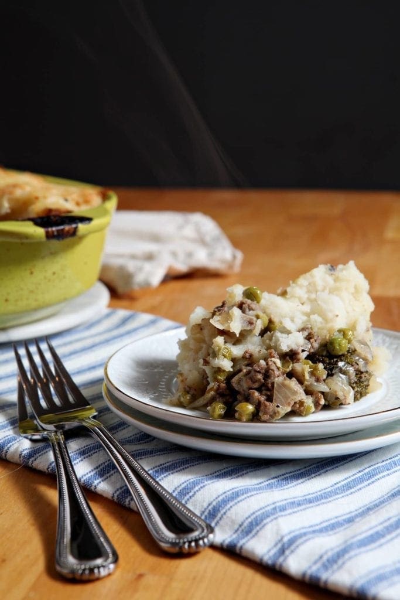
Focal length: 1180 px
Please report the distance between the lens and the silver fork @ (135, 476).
60.9cm, roughly.
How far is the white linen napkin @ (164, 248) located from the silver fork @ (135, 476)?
Looks like 54.0cm.
